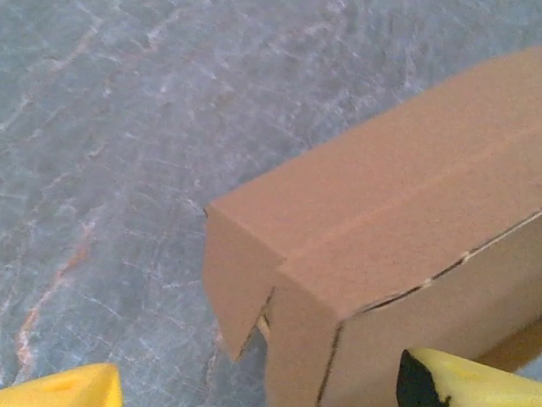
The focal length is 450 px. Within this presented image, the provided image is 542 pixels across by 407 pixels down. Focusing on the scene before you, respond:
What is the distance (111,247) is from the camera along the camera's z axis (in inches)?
10.51

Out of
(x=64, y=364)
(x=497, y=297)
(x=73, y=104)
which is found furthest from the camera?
(x=73, y=104)

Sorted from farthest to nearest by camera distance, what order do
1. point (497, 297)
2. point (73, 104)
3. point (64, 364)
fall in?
point (73, 104) → point (497, 297) → point (64, 364)

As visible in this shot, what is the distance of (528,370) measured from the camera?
0.855 ft

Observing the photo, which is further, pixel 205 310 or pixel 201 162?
pixel 201 162

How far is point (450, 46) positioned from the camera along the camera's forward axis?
325mm

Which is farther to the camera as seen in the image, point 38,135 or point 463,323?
point 38,135

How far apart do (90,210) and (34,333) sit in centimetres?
7.8

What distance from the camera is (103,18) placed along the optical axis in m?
0.316

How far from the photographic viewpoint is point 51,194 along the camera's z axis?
0.899ft

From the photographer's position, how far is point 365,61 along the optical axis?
0.317 meters

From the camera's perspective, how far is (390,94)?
0.310 metres

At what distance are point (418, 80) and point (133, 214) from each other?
0.214 metres

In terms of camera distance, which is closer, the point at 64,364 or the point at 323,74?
the point at 64,364

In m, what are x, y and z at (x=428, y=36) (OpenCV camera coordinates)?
(0.114, -0.120, 0.327)

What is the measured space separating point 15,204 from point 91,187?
4.8 centimetres

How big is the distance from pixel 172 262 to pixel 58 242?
71 millimetres

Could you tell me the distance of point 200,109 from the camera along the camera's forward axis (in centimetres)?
29.8

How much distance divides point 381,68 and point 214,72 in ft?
0.383

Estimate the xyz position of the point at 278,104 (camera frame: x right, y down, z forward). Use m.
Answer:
(0.005, -0.067, 0.303)

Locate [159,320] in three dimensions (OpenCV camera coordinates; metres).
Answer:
(-0.065, 0.068, 0.256)

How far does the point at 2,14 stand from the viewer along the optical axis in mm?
312

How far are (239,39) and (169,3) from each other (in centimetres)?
5.9
